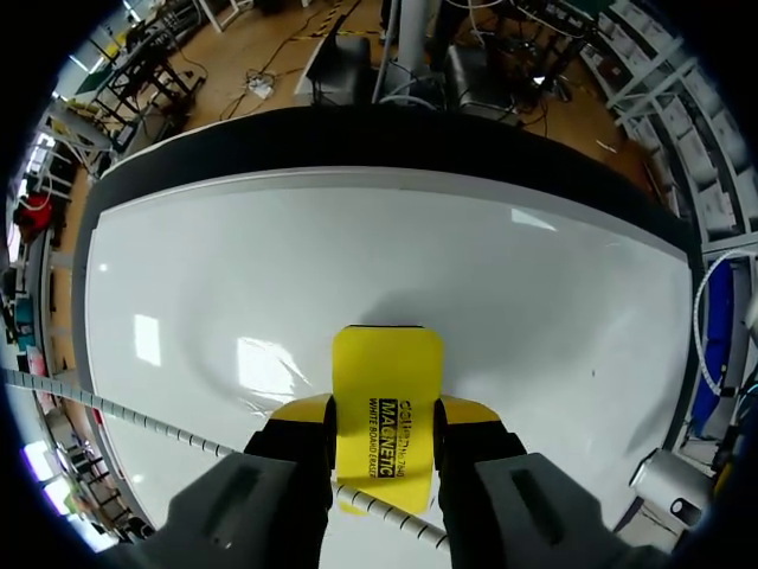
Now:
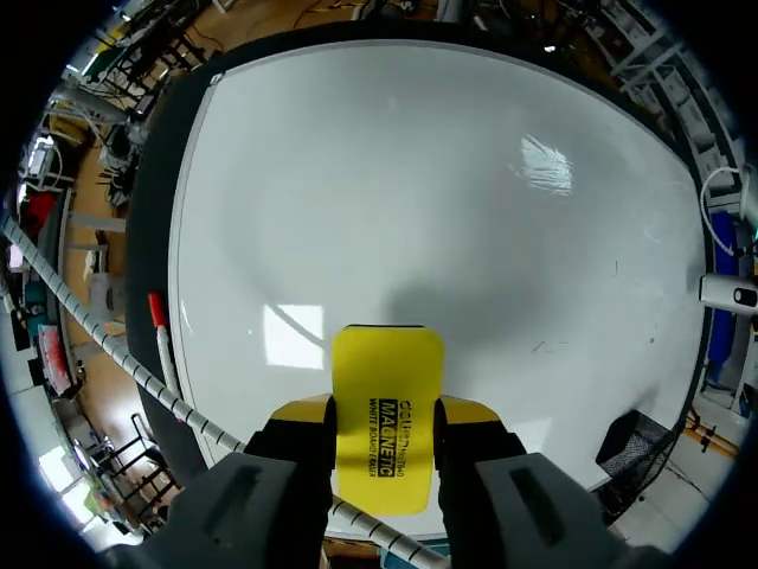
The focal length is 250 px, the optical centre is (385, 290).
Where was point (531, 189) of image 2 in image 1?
hidden
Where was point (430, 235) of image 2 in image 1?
[198, 450]
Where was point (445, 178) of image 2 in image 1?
[199, 410]
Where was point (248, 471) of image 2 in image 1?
on the gripper
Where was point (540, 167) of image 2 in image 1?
hidden
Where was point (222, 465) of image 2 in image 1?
on the gripper
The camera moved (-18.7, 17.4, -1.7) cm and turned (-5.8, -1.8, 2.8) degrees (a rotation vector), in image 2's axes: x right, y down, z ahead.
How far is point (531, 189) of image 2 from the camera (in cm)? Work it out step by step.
Same point in image 1: hidden, so can't triangulate
Depth ~ 17.2 cm
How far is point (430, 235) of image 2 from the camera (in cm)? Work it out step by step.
Same point in image 1: (198, 450)
Lens distortion: too large to triangulate
Depth ~ 17.6 cm
